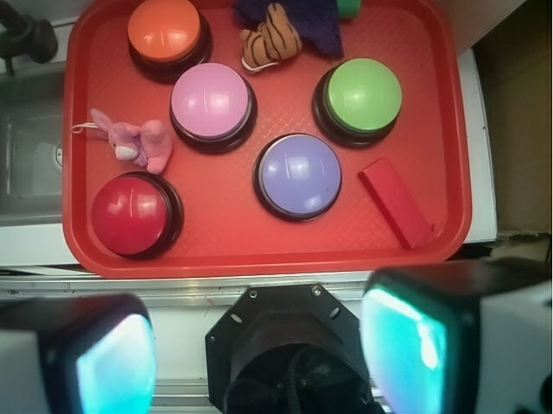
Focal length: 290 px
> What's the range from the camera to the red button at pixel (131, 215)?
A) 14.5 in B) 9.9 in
B
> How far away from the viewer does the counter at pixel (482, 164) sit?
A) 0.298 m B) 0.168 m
A
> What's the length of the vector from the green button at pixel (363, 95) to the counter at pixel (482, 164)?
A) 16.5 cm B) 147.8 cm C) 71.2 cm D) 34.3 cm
A
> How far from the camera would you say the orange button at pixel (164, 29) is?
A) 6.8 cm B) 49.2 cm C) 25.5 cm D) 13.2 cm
C
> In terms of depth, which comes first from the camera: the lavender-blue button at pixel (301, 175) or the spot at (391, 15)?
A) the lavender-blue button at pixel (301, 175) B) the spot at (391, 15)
A
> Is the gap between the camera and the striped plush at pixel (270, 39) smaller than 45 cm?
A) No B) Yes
B
